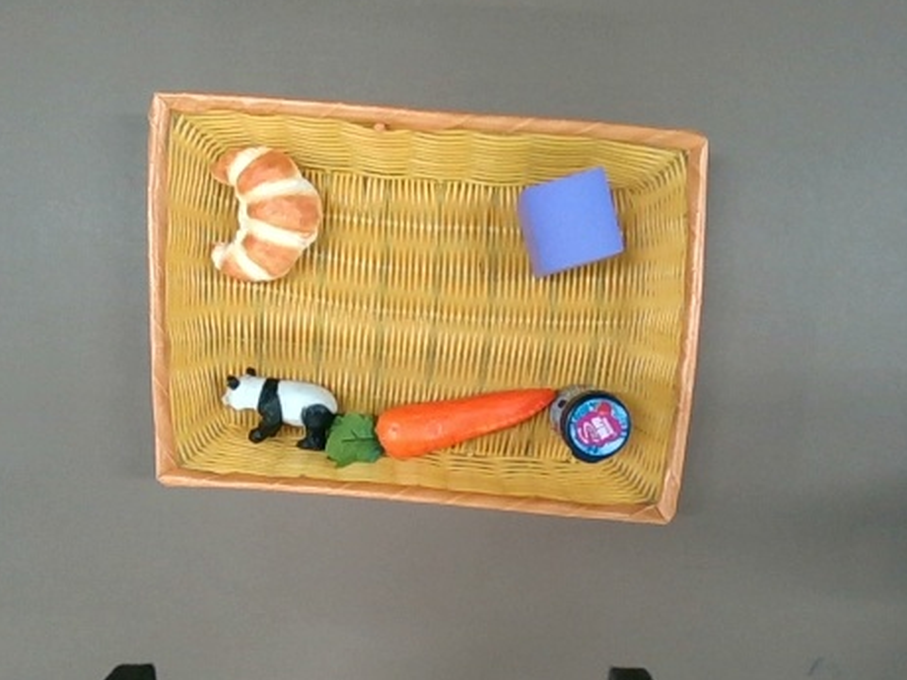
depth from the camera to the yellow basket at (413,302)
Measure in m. 0.613 m
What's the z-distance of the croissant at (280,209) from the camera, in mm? 555 mm
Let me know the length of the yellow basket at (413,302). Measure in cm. 39.8 cm
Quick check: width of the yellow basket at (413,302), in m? 0.277 m
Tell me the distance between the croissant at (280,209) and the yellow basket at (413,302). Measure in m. 0.125 m
